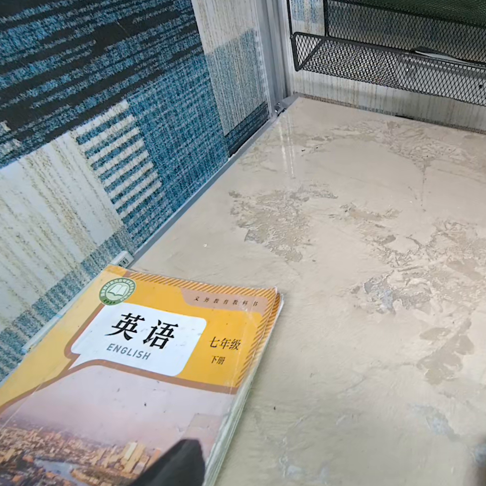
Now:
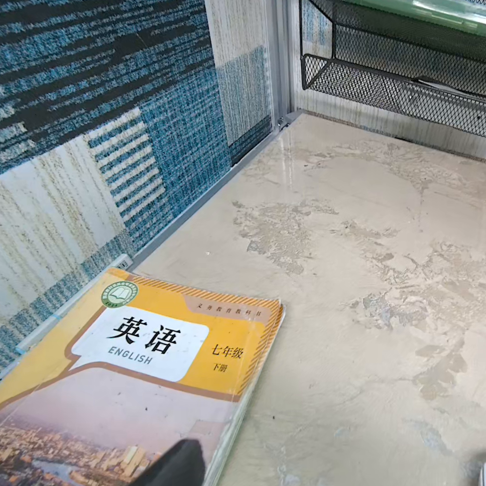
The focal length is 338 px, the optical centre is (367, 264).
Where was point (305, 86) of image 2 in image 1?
[298, 67]
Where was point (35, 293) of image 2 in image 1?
[37, 295]
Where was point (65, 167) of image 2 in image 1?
[55, 166]
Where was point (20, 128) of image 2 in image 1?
[3, 127]
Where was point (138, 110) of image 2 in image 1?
[126, 103]
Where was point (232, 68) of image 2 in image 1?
[222, 53]
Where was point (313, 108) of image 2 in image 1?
[309, 90]
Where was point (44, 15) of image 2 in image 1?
[17, 8]
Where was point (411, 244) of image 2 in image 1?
[413, 224]
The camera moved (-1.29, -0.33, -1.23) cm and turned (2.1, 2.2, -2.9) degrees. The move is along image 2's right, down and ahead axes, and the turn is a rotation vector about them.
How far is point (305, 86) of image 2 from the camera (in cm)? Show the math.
Same point in image 1: (298, 67)
Lens distortion: small, but non-square pixels can throw off triangulation
Depth by eye ≈ 48.1 cm
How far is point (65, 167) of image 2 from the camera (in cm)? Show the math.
Same point in image 1: (55, 166)
Lens distortion: small, but non-square pixels can throw off triangulation
Depth by eye ≈ 30.7 cm
